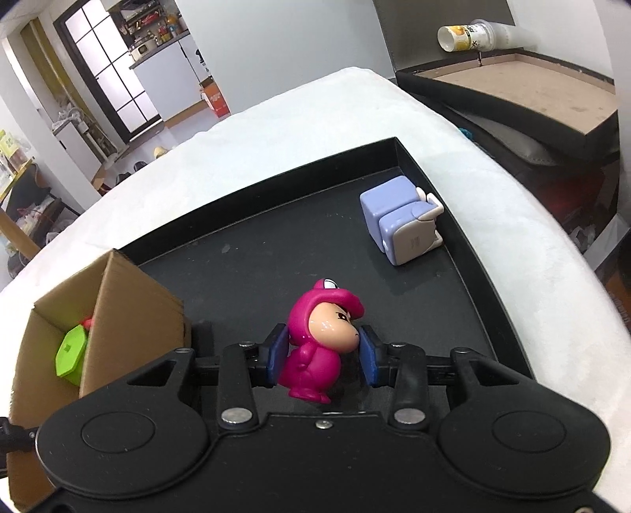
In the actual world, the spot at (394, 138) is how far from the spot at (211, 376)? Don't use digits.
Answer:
two hundred thirty-six millimetres
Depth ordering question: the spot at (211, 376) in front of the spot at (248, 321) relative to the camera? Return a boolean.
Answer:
true
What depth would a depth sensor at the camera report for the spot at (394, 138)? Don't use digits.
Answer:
two hundred forty-two millimetres
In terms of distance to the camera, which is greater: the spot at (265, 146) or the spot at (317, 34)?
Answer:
the spot at (317, 34)
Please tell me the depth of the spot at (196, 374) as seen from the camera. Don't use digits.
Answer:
eighty-four millimetres
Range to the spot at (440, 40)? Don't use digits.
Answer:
four hundred sixty-two millimetres
